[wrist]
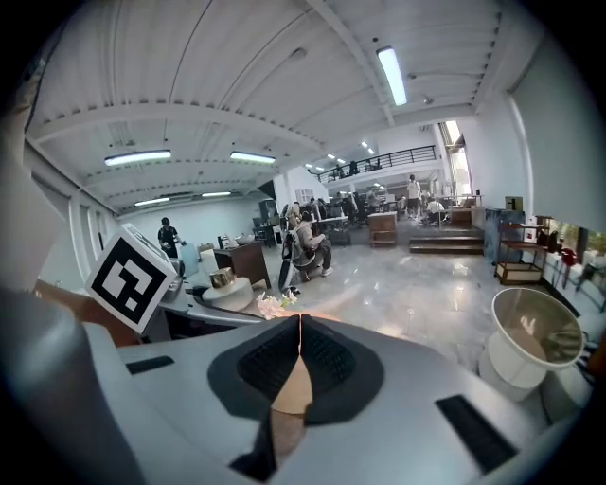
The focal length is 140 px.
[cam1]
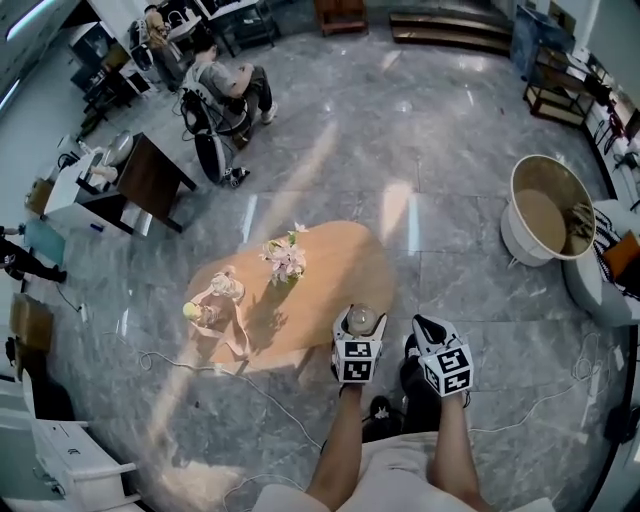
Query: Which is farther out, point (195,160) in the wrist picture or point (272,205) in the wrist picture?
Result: point (272,205) in the wrist picture
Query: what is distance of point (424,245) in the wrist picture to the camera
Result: 2.21 meters
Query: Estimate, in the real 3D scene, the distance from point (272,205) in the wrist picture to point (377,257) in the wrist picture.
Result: 3.92 meters
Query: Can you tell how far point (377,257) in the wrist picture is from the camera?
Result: 2.46 meters
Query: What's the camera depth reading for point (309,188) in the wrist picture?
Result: 4.72 meters
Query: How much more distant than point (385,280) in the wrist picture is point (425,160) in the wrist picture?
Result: 1.33 meters
